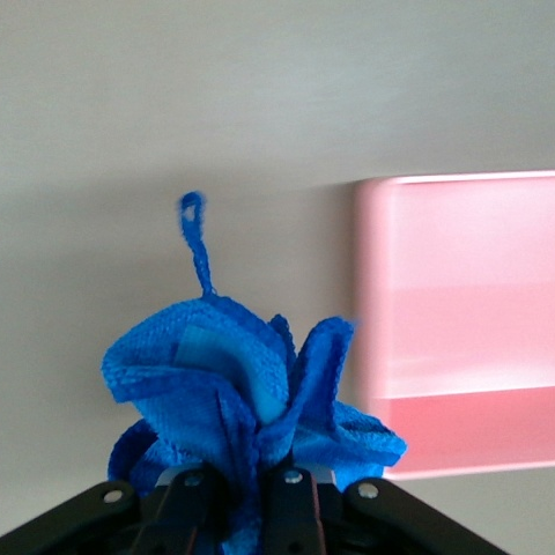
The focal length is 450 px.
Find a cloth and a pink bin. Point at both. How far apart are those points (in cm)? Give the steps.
Cloth: pixel (239, 394), depth ≈ 13.9 cm
Pink bin: pixel (511, 325), depth ≈ 42.6 cm
Difference across the image ≈ 23.3 cm
Depth difference = 42.6 - 13.9 = 28.7 cm
Total distance = sqrt(difference across the image^2 + depth difference^2) = sqrt(23.3^2 + 28.7^2) = 37.0 cm
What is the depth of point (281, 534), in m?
0.088
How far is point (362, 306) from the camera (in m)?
0.412
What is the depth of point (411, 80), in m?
0.355
